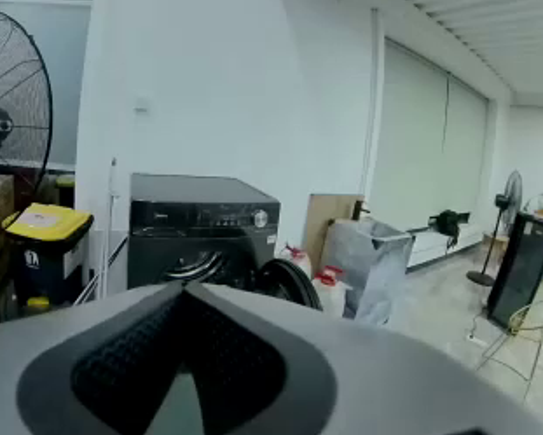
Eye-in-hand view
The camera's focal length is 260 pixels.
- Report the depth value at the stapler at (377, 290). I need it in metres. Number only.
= stapler not found
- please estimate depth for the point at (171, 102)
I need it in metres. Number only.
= 1.39
